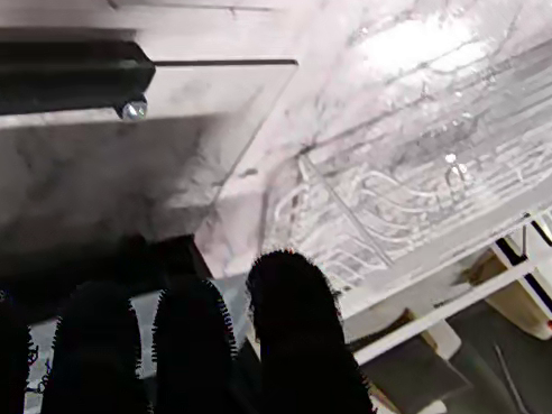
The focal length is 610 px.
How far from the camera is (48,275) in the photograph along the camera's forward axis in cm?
35.2

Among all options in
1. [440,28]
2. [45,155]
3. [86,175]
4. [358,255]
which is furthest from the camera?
[358,255]

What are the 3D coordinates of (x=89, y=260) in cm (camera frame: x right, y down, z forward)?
(-11.5, 3.3, 36.6)

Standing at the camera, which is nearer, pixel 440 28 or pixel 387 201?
pixel 440 28

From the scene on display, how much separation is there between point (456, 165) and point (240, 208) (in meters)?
0.26

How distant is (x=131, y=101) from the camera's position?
0.711ft

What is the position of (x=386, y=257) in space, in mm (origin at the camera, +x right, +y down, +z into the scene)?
(126, 58, 734)

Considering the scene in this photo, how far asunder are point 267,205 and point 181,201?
91 mm

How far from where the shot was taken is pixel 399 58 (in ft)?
1.19

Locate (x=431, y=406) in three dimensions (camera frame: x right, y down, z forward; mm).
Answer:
(237, 309, 991)

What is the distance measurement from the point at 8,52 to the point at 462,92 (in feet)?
1.12

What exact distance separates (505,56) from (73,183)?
1.020 ft

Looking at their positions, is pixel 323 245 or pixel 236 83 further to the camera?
pixel 323 245

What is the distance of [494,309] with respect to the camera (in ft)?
4.44

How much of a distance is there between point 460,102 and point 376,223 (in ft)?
0.59

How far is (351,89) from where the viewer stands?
364 mm

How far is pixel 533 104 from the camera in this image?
1.843ft

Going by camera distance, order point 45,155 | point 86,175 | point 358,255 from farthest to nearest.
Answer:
point 358,255 → point 86,175 → point 45,155

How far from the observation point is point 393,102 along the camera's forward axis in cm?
40.8

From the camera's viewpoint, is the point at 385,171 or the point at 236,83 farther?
the point at 385,171

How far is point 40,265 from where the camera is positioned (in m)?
0.34

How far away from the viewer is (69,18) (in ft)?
0.69

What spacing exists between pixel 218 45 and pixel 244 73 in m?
0.03
